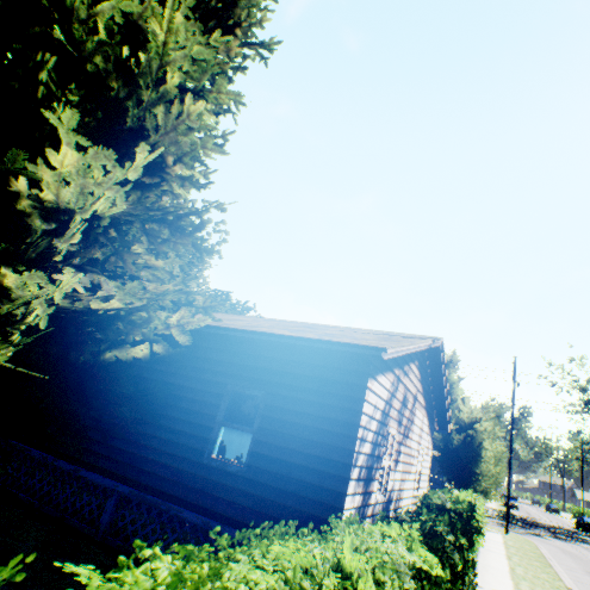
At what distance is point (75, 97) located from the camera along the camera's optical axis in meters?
7.09

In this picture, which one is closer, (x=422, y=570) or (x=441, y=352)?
(x=422, y=570)

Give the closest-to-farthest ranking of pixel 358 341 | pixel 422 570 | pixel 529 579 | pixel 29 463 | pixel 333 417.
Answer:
pixel 422 570 → pixel 358 341 → pixel 333 417 → pixel 29 463 → pixel 529 579

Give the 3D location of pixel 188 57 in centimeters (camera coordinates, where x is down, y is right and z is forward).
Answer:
(-449, -197, 737)

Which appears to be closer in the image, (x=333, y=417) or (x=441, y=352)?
(x=333, y=417)

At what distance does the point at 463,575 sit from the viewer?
25.6ft

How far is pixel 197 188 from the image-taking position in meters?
9.06

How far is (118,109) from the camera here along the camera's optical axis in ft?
25.2

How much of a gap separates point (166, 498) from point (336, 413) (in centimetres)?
397

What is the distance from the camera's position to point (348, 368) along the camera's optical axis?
7.51 metres

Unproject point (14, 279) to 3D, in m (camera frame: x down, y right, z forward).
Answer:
(-0.22, -3.99, 5.89)

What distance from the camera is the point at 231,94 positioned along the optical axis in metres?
9.23

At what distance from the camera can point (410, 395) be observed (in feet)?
35.6

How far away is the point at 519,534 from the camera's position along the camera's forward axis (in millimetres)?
25922

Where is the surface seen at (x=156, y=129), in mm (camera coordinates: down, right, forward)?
(-3529, -2897, 8395)

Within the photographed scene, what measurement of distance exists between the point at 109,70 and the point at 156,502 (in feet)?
28.5

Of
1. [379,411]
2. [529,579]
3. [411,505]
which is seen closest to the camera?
[379,411]

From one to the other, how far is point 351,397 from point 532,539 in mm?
27720

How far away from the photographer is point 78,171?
6408 millimetres

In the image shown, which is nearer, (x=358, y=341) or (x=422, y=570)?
(x=422, y=570)

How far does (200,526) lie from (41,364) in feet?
14.1

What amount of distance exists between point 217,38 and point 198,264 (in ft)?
96.4

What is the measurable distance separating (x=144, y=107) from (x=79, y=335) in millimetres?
4658
